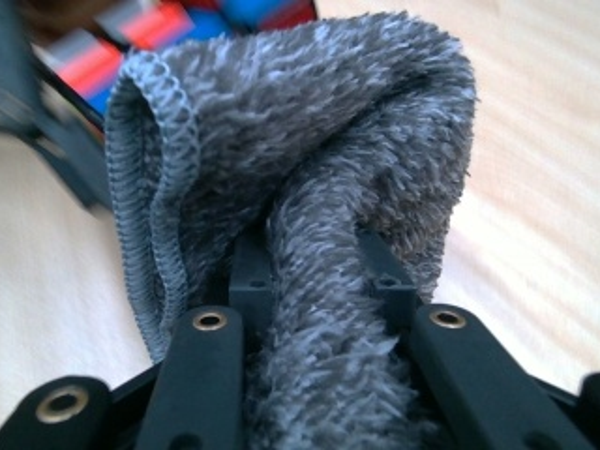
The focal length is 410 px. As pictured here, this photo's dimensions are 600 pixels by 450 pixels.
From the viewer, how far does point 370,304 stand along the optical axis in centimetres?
7.7

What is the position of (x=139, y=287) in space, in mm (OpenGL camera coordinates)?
(-37, -15, -92)

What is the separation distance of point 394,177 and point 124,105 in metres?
0.059

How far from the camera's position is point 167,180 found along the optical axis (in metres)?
0.072

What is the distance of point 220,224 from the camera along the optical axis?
8.8cm

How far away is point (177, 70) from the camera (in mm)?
69

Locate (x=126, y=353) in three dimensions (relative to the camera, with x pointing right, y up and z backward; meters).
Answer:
(-0.069, -0.051, -0.157)

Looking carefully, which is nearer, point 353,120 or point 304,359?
point 304,359

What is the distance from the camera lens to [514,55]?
0.305 meters

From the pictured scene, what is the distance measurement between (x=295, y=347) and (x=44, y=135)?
0.075 m

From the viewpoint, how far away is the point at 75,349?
0.515ft

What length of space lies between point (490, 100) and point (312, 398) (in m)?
0.261

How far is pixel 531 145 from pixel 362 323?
8.59 inches

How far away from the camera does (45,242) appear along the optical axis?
189mm

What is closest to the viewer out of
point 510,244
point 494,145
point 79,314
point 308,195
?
point 308,195

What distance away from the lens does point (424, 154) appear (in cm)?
9.6

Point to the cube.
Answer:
(154, 29)

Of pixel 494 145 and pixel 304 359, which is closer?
pixel 304 359
